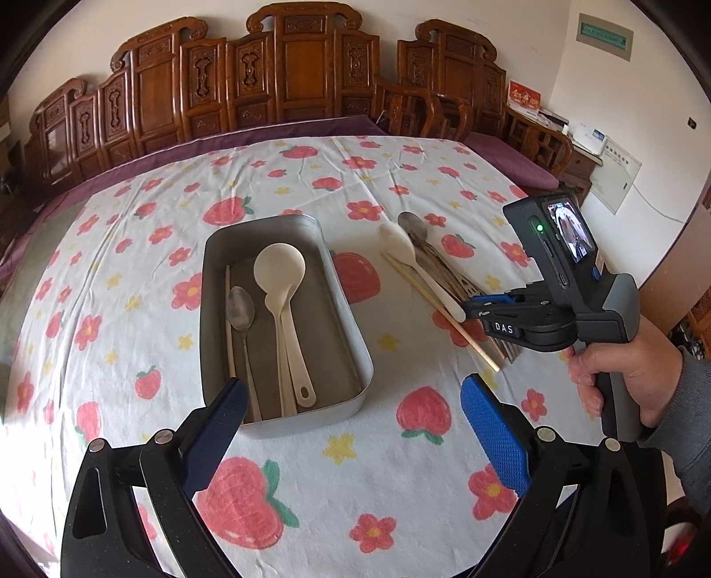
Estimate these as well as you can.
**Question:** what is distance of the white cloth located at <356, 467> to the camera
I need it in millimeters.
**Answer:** 185

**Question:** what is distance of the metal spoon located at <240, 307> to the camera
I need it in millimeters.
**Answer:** 243

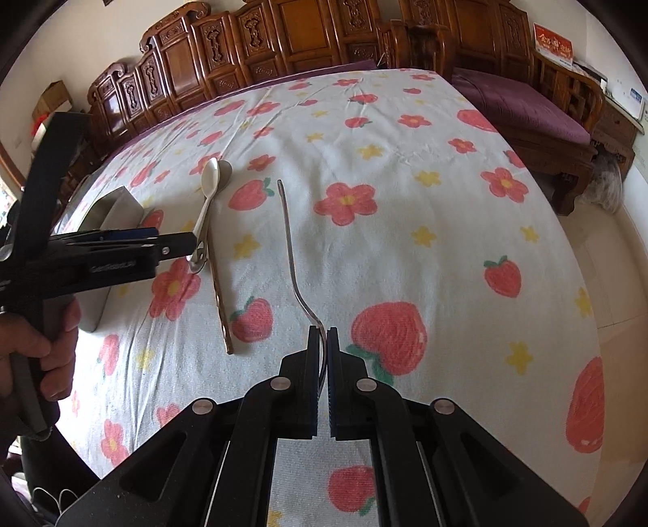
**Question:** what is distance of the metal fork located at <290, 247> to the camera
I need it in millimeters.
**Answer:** 200

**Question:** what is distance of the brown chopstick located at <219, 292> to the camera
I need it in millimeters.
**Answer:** 191

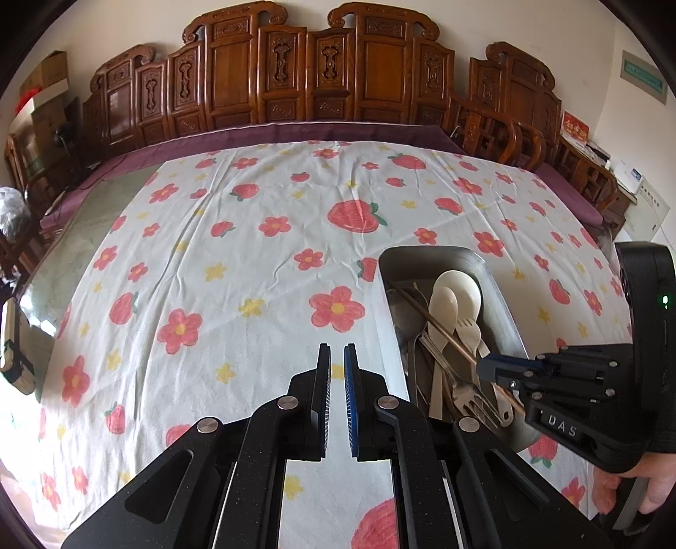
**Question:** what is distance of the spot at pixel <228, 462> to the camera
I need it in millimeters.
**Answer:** 62

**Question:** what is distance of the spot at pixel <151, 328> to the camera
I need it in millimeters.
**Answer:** 235

